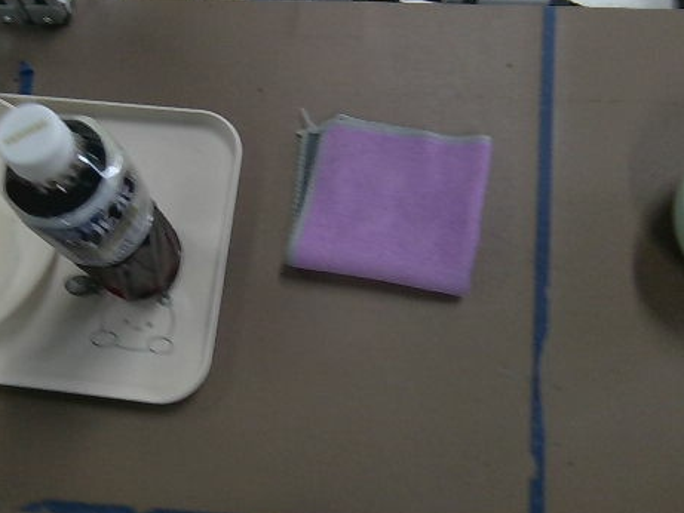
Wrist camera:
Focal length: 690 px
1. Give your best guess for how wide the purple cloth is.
5.1 inches.
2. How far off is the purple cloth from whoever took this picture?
19.3 inches.
